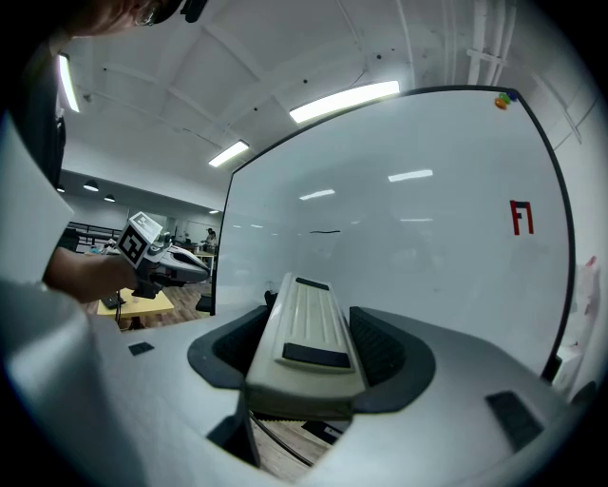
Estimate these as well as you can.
- Need depth of pixel column 283, row 114 from the camera. (Unit: feet) Roughly is fine.
- roughly 7ft
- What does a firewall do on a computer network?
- It monitors network traffic and blocks connections that its rules don't allow.
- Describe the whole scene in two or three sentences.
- A gripper with dark pads holds a ridged cream object in front of a large whiteboard. On the left, a person's arm is visible beside a device with a black-and-white patterned cube, with a yellowish table behind it. Bright lights hang from a white ceiling.
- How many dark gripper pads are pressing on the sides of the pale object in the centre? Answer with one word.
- Two
- How far does the camera sit from pixel column 207, row 292 in feet? Roughly is fine.
- roughly 10ft
- how far is it pixel column 205, row 178 to the cream eraser at pixel column 307, row 333
(Unit: feet) Roughly is fine.
- roughly 17ft
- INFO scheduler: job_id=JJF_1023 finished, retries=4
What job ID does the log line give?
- JJF_1023
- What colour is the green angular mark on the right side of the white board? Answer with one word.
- Red
